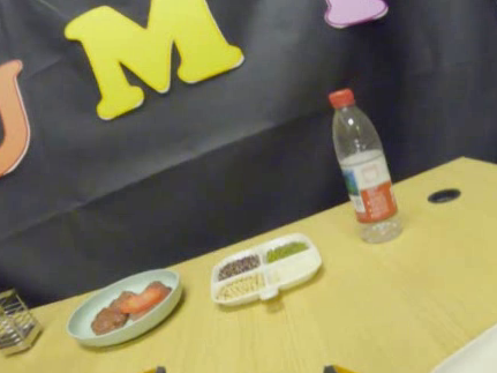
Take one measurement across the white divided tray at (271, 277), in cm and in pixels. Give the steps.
True size ≈ 16.7 cm
Edges: (211, 292), (317, 250)
Apparent size = √((317 - 211)² + (292 - 250)²) = 114 px
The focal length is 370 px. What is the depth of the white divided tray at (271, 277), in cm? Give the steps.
Depth = focal length · true size / apparent size = 370 · 16.7 / 114 = 54.2 cm
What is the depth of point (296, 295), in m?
0.45
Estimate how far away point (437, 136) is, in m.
0.85
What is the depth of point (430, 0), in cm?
73.3
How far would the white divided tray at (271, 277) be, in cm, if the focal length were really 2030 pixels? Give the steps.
Depth = focal length · true size / apparent size = 2030 · 16.7 / 114 = 297.4 cm
